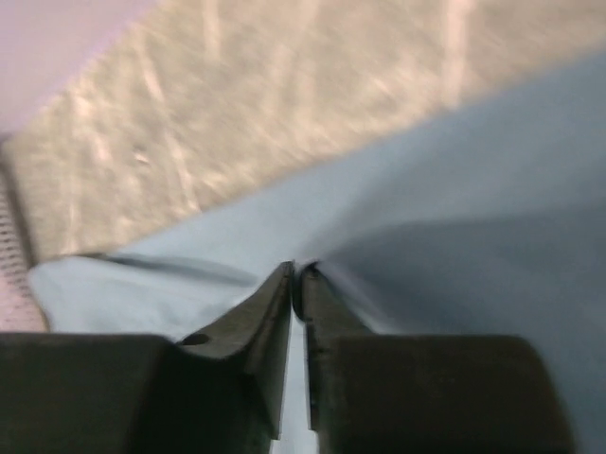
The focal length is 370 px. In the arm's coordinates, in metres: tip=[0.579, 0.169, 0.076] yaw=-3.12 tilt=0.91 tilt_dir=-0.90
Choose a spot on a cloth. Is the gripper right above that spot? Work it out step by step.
Cloth: at (461, 226)
Going straight down, the gripper lands at: (364, 245)
Gap right in the picture ≈ 0.046 m
Gap up in the picture ≈ 0.015 m
Picture right, in the arm's axes = (cos(yaw), sin(yaw)) = (cos(-3.12), sin(-3.12)) = (-1.000, -0.022)
Picture up, in the arm's axes = (-sin(yaw), cos(yaw)) = (0.022, -1.000)
Move = gap right * picture right + gap up * picture up = 0.046 * (-1.000, -0.022) + 0.015 * (0.022, -1.000) = (-0.046, -0.016) m
Target = tip + move = (0.579, 0.169) + (-0.046, -0.016) = (0.533, 0.153) m
Distance to move = sqrt((-0.046)^2 + (-0.016)^2) = 0.049 m
Lined up (within 0.02 m)? 0.049 >= 0.02, so no
